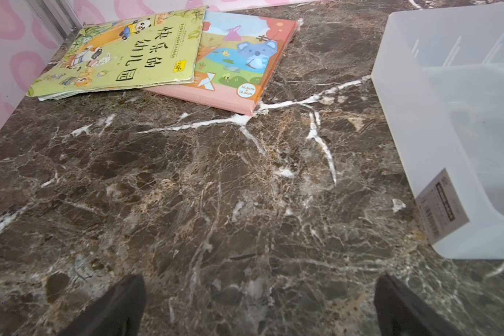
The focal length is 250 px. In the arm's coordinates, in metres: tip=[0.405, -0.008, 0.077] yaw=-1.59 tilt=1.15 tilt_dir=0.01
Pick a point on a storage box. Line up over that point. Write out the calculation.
Storage box: pixel (495, 79)
Where the gripper would land: (266, 311)
Gap right in the image ~ 0.213 m
Gap up in the image ~ 0.165 m
Image right, in the arm's axes = (cos(yaw), sin(yaw)) = (cos(-1.59), sin(-1.59)) = (-0.019, -1.000)
Image up, in the arm's axes = (-sin(yaw), cos(yaw)) = (1.000, -0.019)
Move = gap right * image right + gap up * image up = 0.213 * (-0.019, -1.000) + 0.165 * (1.000, -0.019) = (0.161, -0.216) m
Target = tip + move = (0.405, -0.008) + (0.161, -0.216) = (0.566, -0.224) m
Distance to move = sqrt(0.161**2 + (-0.216)**2) = 0.269 m
Lined up before moving (within 0.02 m)? 0.269 >= 0.02, so no
